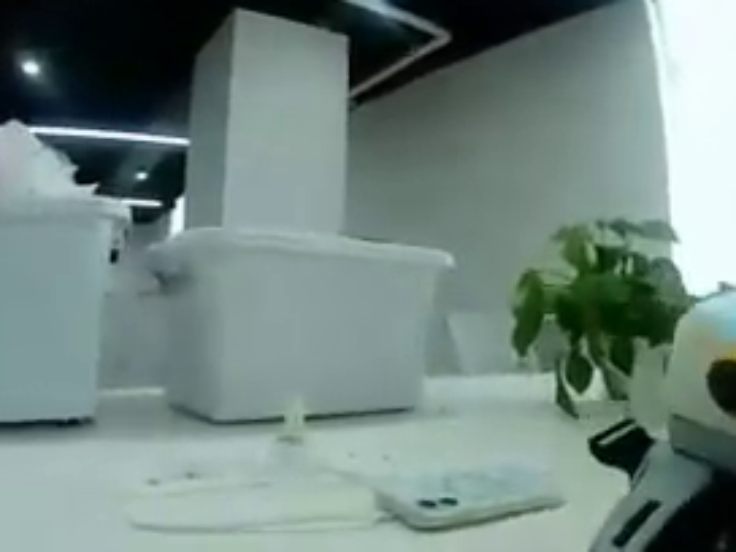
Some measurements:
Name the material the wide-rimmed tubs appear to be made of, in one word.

Plastic

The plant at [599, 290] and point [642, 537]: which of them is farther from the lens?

plant at [599, 290]

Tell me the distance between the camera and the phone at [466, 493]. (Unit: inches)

15.6

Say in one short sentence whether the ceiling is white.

No, the ceiling is dark.

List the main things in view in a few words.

White tubs, tall pale block, phone, leafy plant, ceiling lights

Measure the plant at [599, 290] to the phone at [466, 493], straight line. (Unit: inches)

21.1

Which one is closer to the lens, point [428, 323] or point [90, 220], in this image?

point [90, 220]

